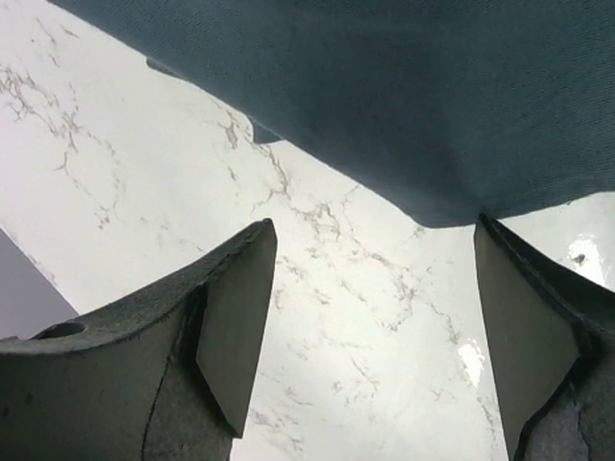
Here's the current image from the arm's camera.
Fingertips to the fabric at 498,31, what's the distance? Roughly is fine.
about 7 cm

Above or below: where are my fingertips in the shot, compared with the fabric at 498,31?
below

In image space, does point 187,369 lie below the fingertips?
yes

